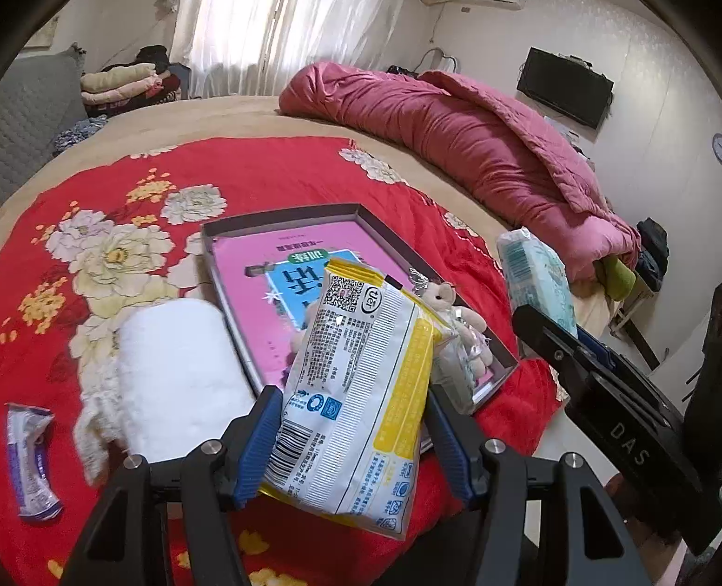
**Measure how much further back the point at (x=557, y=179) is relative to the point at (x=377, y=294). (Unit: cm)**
34.5 cm

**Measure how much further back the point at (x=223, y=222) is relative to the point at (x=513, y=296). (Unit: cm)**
15.0 cm

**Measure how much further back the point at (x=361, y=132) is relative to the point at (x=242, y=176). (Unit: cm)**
46.9 cm

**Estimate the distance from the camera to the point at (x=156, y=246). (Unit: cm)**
29.2 cm

